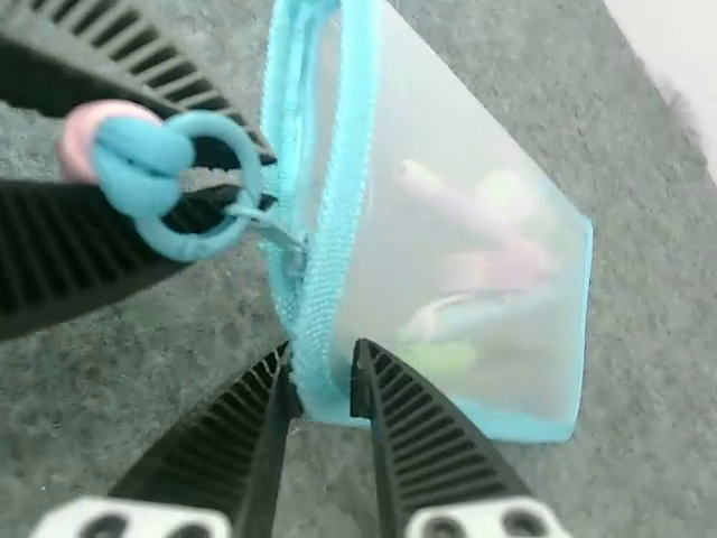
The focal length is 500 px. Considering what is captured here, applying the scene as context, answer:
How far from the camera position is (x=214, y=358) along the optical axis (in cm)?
20.4

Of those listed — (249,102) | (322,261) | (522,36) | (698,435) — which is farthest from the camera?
(522,36)

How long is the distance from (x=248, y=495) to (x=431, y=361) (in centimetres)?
13.8

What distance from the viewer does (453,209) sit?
23.0cm

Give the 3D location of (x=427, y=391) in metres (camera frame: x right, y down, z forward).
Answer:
(0.012, 0.025, 0.104)

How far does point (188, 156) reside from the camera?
8.4cm

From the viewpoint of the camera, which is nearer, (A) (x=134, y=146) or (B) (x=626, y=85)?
(A) (x=134, y=146)

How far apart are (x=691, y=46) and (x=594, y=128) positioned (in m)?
0.12

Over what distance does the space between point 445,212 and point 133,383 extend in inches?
5.73

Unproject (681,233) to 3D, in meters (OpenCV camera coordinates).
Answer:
(0.205, -0.024, 0.331)

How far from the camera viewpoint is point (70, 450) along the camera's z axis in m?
0.18

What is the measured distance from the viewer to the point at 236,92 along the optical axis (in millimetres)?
240

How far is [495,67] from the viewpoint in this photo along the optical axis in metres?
0.31

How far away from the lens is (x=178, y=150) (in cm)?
8.2

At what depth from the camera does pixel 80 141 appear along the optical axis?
0.08 metres

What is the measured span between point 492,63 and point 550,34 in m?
0.07

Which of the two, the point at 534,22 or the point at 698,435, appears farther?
the point at 534,22

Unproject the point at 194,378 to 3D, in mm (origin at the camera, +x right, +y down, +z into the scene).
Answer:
(-68, 43, 199)

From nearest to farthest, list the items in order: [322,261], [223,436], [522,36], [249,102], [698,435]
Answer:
1. [223,436]
2. [322,261]
3. [249,102]
4. [698,435]
5. [522,36]

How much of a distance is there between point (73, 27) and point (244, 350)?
148mm

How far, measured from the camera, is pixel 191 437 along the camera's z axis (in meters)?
0.09

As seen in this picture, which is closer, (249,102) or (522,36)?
(249,102)

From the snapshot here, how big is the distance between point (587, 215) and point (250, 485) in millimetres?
277
